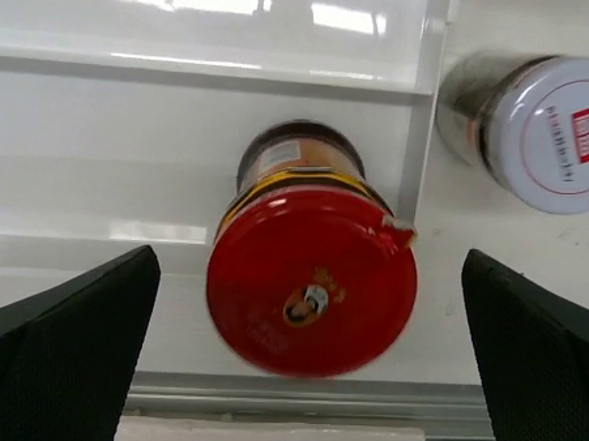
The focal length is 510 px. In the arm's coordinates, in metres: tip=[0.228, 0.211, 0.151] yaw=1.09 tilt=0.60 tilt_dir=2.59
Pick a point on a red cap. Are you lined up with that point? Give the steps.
Red cap: at (311, 282)
Spot straight below the gripper: (309, 261)
Error right in the picture ≈ 0.001 m
Error up in the picture ≈ -0.006 m
Picture right, in the arm's axes = (cos(yaw), sin(yaw)) = (cos(1.09), sin(1.09)) = (0.462, 0.887)
Picture up, in the arm's axes = (-sin(yaw), cos(yaw)) = (-0.887, 0.462)
Move = error right × picture right + error up × picture up = 0.001 × (0.462, 0.887) + (-0.006) × (-0.887, 0.462) = (0.006, -0.002) m
Target = tip + move = (0.228, 0.211) + (0.006, -0.002) = (0.234, 0.209) m
Length of the move = √(0.006² + (-0.002)²) = 0.006 m
Lined up (within 0.02 m)? 0.006 < 0.02, so yes
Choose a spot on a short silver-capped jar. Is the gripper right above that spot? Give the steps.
Short silver-capped jar: at (567, 132)
Spot straight below the gripper: (309, 261)
Error right in the picture ≈ 0.097 m
Error up in the picture ≈ 0.032 m
Picture right, in the arm's axes = (cos(yaw), sin(yaw)) = (cos(1.09), sin(1.09)) = (0.462, 0.887)
Picture up, in the arm's axes = (-sin(yaw), cos(yaw)) = (-0.887, 0.462)
Move = error right × picture right + error up × picture up = 0.097 × (0.462, 0.887) + 0.032 × (-0.887, 0.462) = (0.016, 0.101) m
Target = tip + move = (0.228, 0.211) + (0.016, 0.101) = (0.244, 0.312) m
Length of the move = √(0.016² + 0.101²) = 0.102 m
Lined up (within 0.02 m)? 0.102 ≥ 0.02, so no
